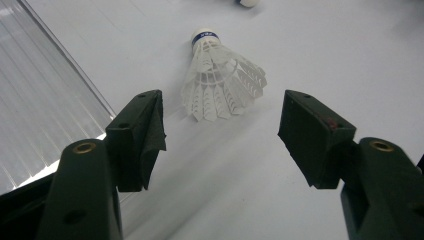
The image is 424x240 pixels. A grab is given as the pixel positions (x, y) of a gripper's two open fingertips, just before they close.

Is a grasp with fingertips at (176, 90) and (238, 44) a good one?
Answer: Yes

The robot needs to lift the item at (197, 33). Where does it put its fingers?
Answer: [[164, 91], [250, 46]]

